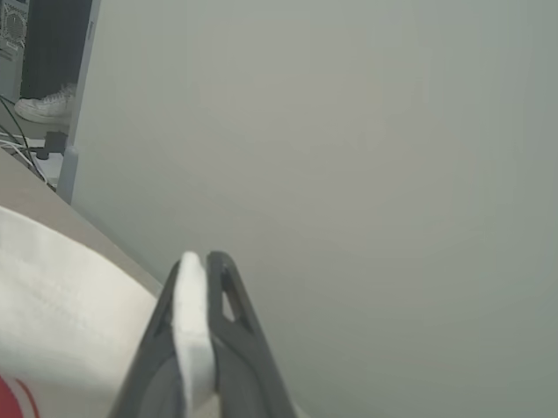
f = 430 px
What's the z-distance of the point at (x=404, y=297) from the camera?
Approximately 0.625 meters.
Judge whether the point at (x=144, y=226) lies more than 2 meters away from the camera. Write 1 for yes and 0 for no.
0
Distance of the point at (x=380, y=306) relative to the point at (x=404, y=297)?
Approximately 0.037 meters.
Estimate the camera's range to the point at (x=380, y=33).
Approximately 0.558 meters.
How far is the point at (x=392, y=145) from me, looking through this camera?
Approximately 0.586 meters.
